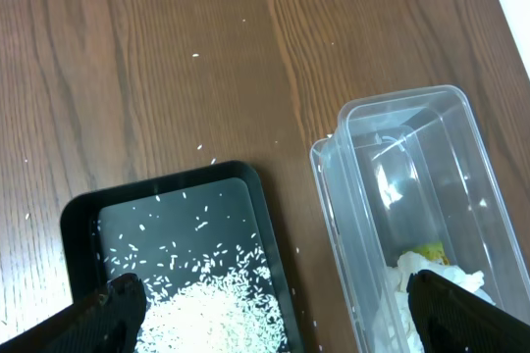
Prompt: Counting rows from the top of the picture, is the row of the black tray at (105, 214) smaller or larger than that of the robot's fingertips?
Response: smaller

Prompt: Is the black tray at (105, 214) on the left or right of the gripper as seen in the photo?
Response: left

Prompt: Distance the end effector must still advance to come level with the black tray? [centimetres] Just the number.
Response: 20.3

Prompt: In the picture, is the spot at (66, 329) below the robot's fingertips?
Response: yes

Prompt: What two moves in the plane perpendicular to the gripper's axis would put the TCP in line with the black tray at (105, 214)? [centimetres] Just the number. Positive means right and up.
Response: [-17.2, -10.5]

